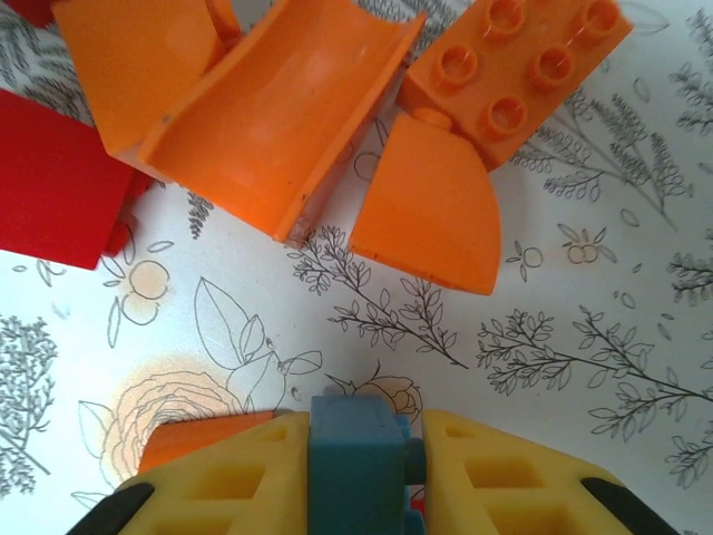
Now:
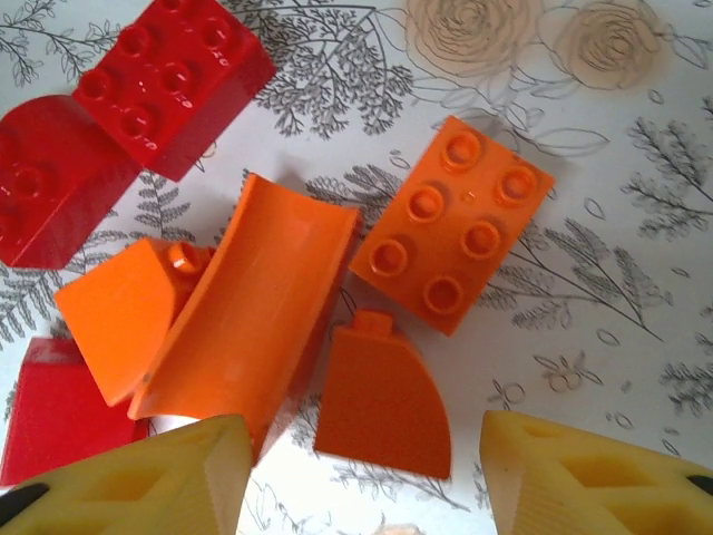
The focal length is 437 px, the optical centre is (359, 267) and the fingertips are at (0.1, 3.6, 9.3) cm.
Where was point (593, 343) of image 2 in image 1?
[615, 221]
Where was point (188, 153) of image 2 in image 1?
out of view
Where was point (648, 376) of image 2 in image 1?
[658, 261]
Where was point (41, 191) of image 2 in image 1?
out of view
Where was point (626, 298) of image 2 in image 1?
[653, 183]
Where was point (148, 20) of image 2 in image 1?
out of view
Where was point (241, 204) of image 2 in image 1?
out of view
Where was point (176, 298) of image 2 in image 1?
[214, 44]
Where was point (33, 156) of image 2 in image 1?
out of view
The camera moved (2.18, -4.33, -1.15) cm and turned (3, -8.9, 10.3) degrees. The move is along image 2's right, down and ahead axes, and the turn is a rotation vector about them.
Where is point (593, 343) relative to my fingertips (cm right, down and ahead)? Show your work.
Match in image 1: (615, 221)
Lens distortion: small
Without the rotation = (615, 221) rotated by (-3, 8.9, -10.3) degrees = (701, 184)
Disparity in y = 184 − 343 = -159 px
Pixels from centre = 184 − 267 = -83 px
Depth = (focal length × move down − pixels from centre × move ahead) ÷ disparity = (437 × (-4.33) − (-83) × (-1.15)) ÷ (-159) = (-1892.21 − 95.45) ÷ (-159) = -1987.66 ÷ (-159) = 12.5 cm
Right of the camera = (x − centre x) × depth ÷ focal length = (593 − 359) × 12.5 ÷ 437 = 6.7 cm
Down from the camera = (y − centre y) × depth ÷ focal length = (343 − 267) × 12.5 ÷ 437 = 2.2 cm
Offset = (right, down, depth) − fingertips = (6.7, 2.2, 12.5) − (0.1, 3.6, 9.3) = (6.6, -1.4, 3.2) cm
Between the fingers? no
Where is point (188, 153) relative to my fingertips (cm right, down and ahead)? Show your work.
Match in image 1: out of view, so can't triangulate
Depth ≈ 13.0 cm
Right of the camera = (x − centre x) × depth ÷ focal length = (188 − 359) × 13.0 ÷ 437 = -5.1 cm
Down from the camera = (y − centre y) × depth ÷ focal length = (153 − 267) × 13.0 ÷ 437 = -3.4 cm
Offset = (right, down, depth) − fingertips = (-5.1, -3.4, 13.0) − (0.1, 3.6, 9.3) = (-5.2, -7.0, 3.7) cm
Between the fingers? no
